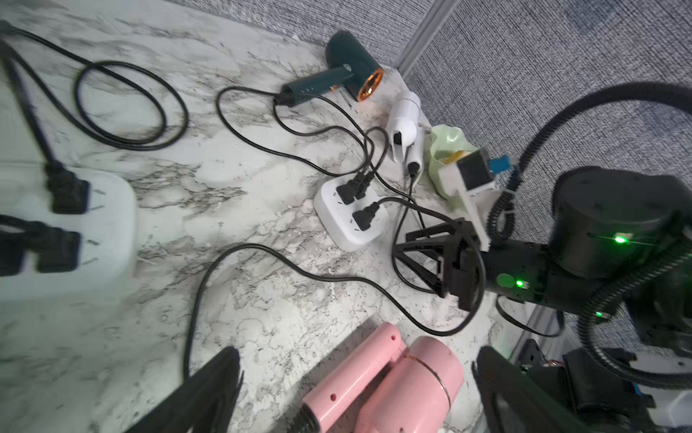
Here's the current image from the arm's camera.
So is the white power strip near (335, 212) left of the fingers, or right of them?

left

So is the black plug near (68, 188) left of the fingers, or right of them?

left

What's the approach distance from the fingertips to the white power strip near (335, 212) (inches)?

9 inches

Would the hand remain short of the black plug near (68, 188) following a 5.9 inches forward move along its axis?

nope

In the eye-in-hand camera, how far vertically is the black plug near (68, 188) from the gripper's approach line (inches)?

1 inch up

